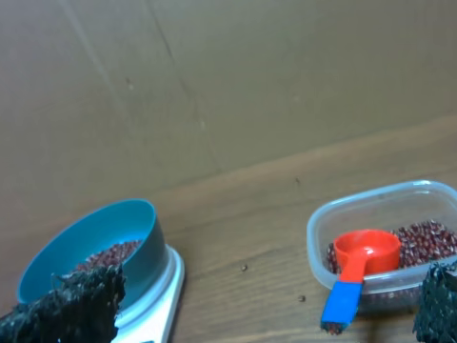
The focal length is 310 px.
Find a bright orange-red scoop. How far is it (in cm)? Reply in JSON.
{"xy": [367, 247], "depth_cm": 33.0}
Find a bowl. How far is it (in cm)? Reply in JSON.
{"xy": [120, 223], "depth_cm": 44.8}
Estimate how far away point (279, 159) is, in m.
0.630
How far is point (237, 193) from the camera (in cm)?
56.9
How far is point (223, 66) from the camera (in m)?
0.552
